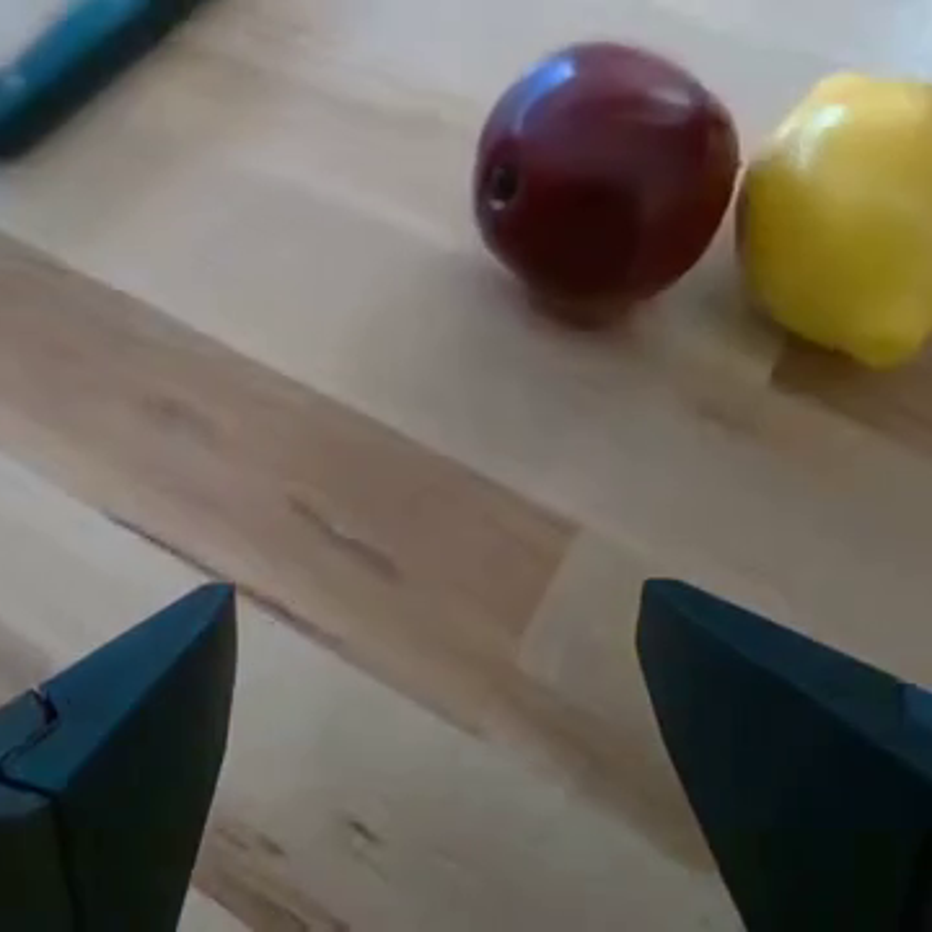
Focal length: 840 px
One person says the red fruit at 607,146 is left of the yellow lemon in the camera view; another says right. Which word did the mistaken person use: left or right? right
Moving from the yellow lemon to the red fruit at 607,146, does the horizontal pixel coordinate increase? no
